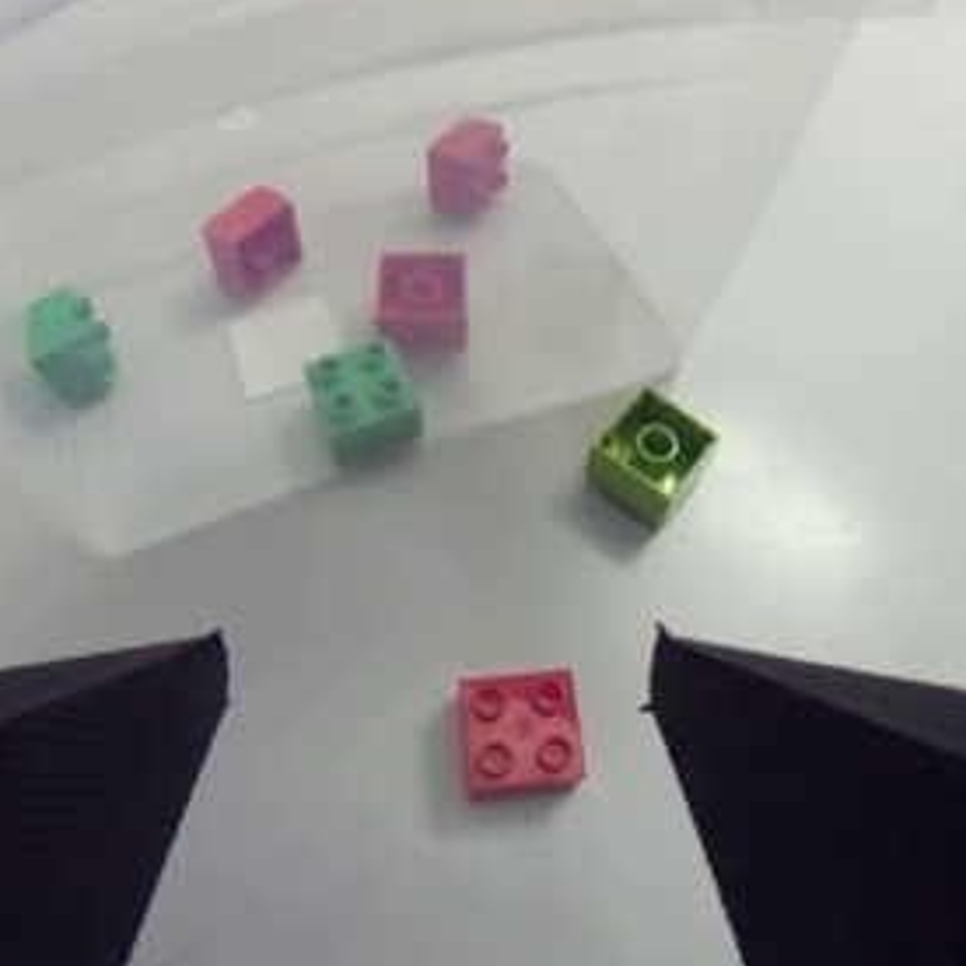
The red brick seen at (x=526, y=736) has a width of 32 mm.
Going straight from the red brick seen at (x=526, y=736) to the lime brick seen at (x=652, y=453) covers 104 mm.
